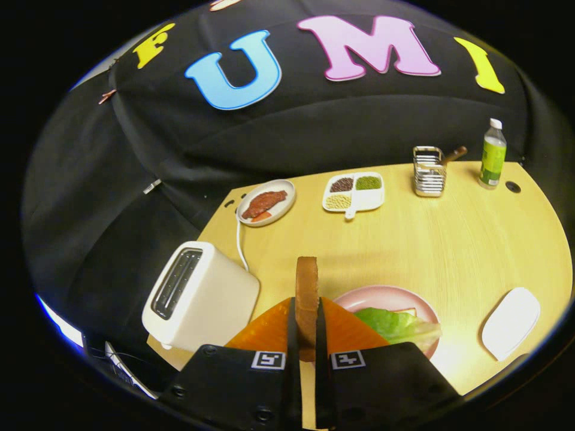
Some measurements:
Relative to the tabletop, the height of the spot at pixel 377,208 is 0 in.
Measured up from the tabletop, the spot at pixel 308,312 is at 8 in.
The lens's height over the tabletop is 13 in.
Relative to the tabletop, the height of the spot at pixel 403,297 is 1 in.
